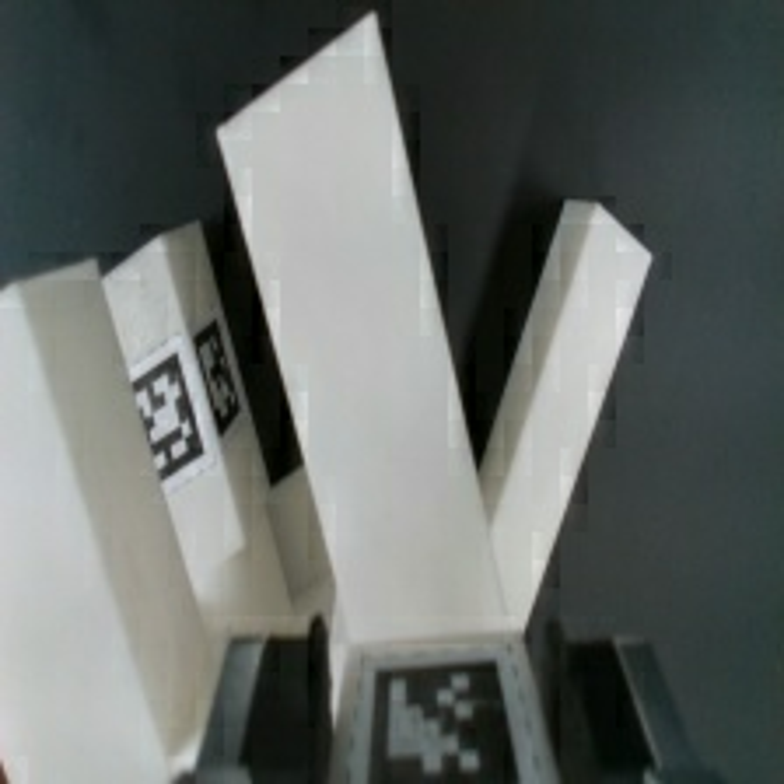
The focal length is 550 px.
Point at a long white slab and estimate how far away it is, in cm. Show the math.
Pixel: (593, 274)
Edge pixels: (504, 396), (594, 426)
Size in pixels = √((594 - 504)² + (426 - 396)²) = 95 px
Actual size ≈ 3.1 cm
Distance from the camera = focal length × actual size / size in pixels = 550 × 3.1 / 95 = 17.9 cm
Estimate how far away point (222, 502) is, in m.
0.151
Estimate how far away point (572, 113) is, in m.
0.196
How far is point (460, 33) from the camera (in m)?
0.192
